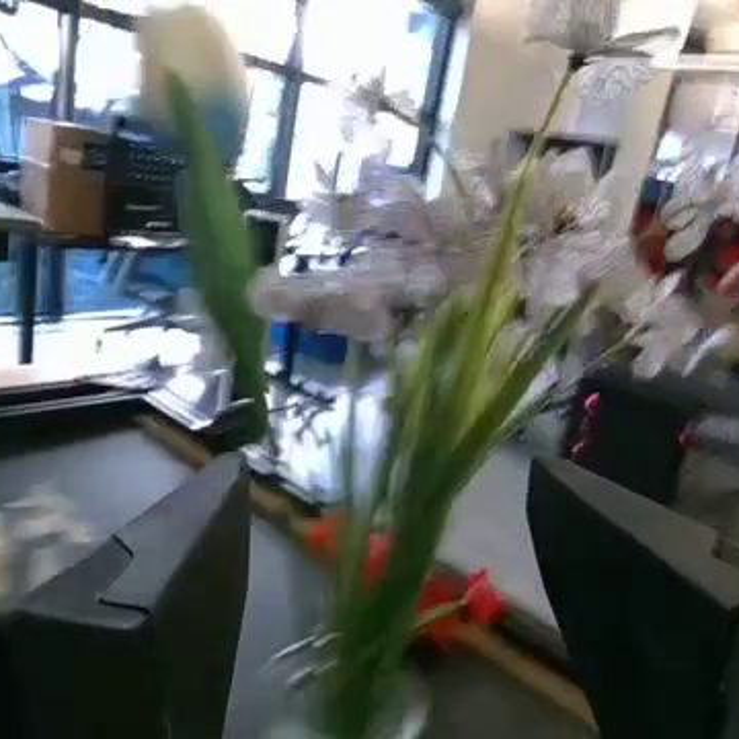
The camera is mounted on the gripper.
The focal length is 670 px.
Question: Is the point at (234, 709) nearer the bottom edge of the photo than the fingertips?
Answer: Yes.

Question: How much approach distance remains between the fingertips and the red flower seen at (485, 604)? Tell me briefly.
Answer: Around 265 mm forward.

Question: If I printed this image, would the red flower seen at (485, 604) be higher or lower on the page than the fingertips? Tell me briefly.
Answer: The red flower seen at (485, 604) is lower in the image.

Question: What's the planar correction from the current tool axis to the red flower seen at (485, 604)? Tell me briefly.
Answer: About 79 mm to the right and 246 mm down.

